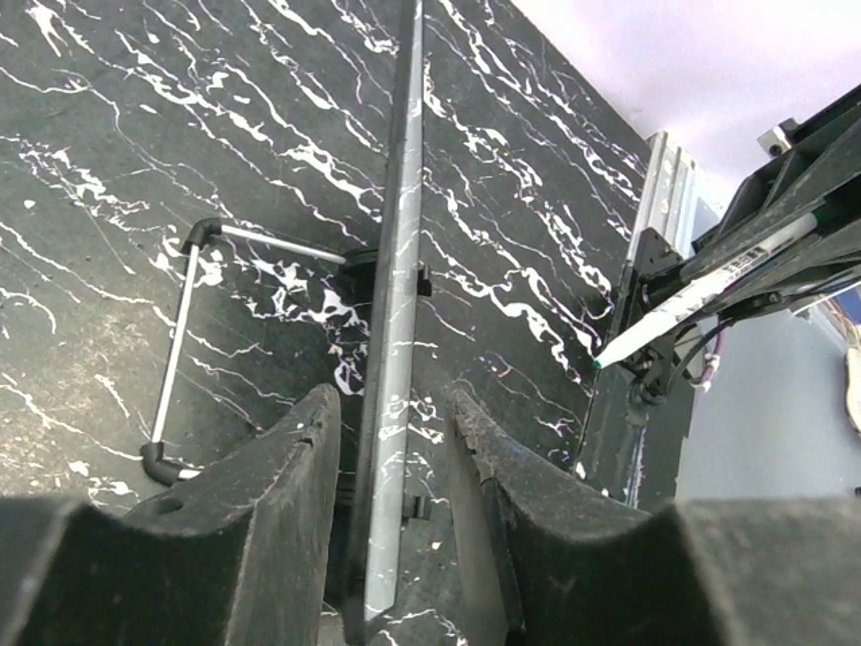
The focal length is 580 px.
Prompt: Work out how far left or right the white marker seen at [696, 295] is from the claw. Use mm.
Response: 123 mm right

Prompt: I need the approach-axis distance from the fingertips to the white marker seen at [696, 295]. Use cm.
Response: 7.9 cm

